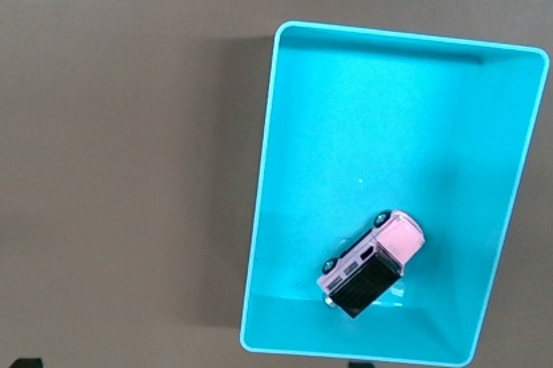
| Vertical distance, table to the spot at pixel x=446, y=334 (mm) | 54 |
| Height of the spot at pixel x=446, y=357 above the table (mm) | 93 |
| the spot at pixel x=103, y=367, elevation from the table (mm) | 0 |
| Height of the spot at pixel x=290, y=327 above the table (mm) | 60 |
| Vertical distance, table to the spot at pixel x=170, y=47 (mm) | 0 |
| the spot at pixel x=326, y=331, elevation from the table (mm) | 61 |
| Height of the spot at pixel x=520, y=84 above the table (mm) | 77 |
